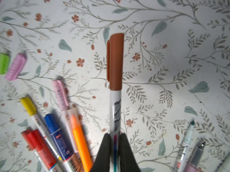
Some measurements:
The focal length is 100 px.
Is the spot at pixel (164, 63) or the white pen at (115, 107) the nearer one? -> The white pen at (115, 107).
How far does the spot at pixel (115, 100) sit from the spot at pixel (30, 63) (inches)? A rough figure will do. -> Approximately 9 in.
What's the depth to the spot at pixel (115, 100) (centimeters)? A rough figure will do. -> Approximately 8 cm.
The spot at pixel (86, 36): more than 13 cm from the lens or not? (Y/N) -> Y.
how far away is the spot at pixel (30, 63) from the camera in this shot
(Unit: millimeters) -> Approximately 203 mm.
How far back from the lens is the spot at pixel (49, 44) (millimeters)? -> Approximately 195 mm.
